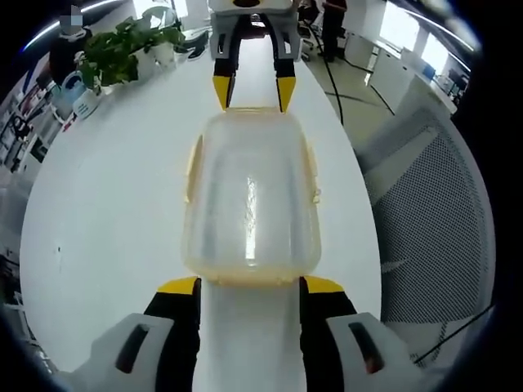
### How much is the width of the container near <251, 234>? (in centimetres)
about 17.0 cm

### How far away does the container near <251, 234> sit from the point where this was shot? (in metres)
about 0.195 m

